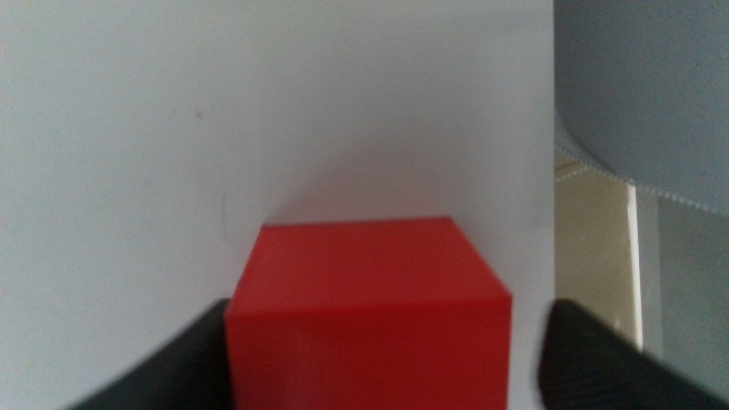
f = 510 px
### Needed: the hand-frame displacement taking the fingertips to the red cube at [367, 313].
Left 0.006 m / up 0.019 m / back 0.019 m.

